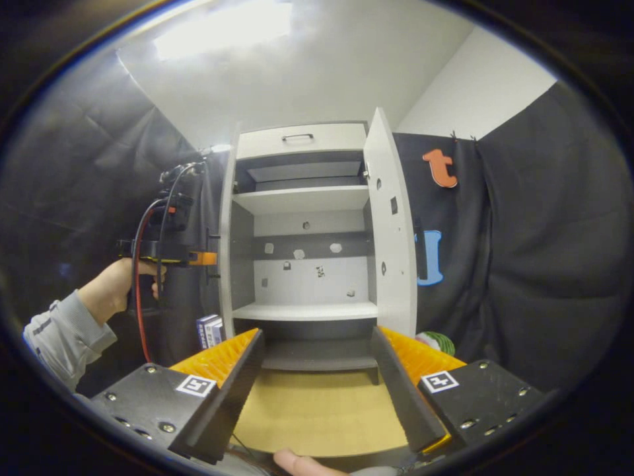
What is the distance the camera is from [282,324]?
0.929 m

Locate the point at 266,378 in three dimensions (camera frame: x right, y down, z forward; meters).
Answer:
(-0.200, 0.627, 0.646)

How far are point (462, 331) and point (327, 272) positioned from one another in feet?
3.088

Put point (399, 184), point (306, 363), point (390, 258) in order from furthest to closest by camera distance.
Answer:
1. point (306, 363)
2. point (390, 258)
3. point (399, 184)

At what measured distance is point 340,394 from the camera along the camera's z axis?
52.8 cm

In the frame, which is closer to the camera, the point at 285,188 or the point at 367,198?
the point at 367,198

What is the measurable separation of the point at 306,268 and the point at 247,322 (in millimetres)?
380

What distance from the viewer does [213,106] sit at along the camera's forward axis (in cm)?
157.7

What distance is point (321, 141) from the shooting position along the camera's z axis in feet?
2.289

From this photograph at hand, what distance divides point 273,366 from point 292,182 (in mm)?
900

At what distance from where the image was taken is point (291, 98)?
171.1 centimetres

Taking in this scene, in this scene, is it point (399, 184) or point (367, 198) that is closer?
point (399, 184)

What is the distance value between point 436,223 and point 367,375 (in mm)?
880

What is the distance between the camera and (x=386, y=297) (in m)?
0.529

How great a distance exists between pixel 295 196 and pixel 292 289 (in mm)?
497

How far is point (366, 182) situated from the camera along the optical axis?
735 millimetres

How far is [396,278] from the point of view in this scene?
0.451m

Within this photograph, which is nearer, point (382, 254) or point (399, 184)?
point (399, 184)

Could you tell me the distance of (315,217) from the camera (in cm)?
97.7

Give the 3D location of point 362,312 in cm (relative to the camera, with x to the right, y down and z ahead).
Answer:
(14.9, 27.2, 63.5)

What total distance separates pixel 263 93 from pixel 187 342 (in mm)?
2357

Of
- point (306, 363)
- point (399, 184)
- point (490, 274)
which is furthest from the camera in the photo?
point (490, 274)

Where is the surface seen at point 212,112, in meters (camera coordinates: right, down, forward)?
(-1.098, -1.517, 1.655)
